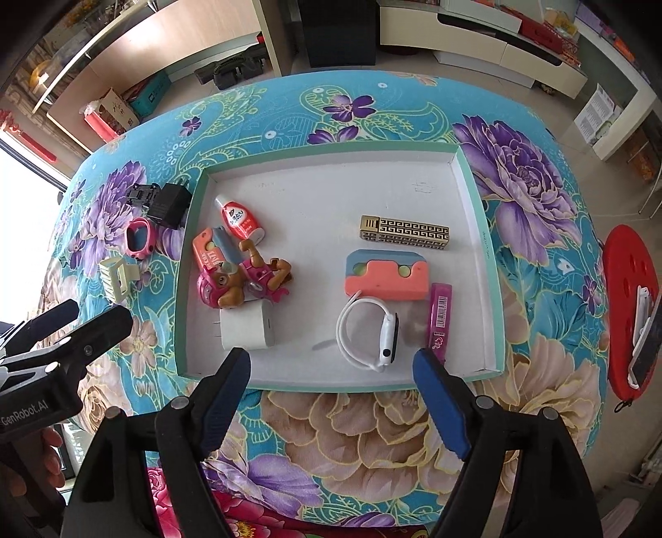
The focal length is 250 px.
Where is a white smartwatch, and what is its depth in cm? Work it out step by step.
Location: (359, 359)
Edge pixels: (336, 326), (397, 335)
Span in the image = sqrt((397 - 336)^2 + (335 - 326)^2) = 62 px
Real span: about 4.7 cm
Depth = focal length * real span / span in the image = 250 * 4.7 / 62 = 19.0 cm
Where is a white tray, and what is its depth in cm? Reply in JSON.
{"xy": [309, 202], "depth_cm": 24.9}
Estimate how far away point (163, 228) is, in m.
0.27
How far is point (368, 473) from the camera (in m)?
0.18
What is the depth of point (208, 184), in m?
0.26
